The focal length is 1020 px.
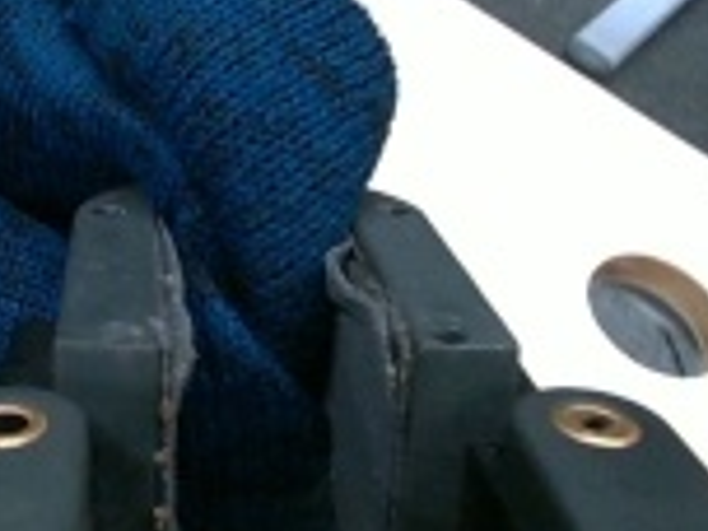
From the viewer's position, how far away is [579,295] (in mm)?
376

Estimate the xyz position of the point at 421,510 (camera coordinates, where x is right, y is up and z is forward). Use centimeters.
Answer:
(0.5, -1.8, 7.9)

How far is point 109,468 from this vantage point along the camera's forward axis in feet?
0.24

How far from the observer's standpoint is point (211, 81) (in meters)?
0.09

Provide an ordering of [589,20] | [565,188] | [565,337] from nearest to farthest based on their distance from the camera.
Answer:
1. [565,337]
2. [565,188]
3. [589,20]

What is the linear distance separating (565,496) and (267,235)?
3.4 centimetres

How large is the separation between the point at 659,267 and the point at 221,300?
0.33 meters

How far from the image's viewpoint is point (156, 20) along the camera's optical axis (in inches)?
3.53

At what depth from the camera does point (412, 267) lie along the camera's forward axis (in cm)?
8.7

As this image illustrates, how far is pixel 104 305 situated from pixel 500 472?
0.101 ft

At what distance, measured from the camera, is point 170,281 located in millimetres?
85

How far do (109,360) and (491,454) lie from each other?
0.092 feet

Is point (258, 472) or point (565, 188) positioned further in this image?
point (565, 188)

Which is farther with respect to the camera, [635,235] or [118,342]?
[635,235]

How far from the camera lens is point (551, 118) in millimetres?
428

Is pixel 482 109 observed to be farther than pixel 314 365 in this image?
Yes

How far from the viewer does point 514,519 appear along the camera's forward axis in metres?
0.07

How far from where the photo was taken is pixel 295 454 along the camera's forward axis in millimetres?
92

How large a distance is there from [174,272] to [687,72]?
5.312 feet

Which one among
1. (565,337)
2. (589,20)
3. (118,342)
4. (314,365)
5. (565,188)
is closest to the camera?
(118,342)

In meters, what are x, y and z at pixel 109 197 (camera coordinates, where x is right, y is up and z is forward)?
(-0.023, 0.006, 0.093)

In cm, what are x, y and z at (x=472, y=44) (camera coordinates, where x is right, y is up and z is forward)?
(4.8, 9.4, 44.2)

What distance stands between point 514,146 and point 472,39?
0.06 meters
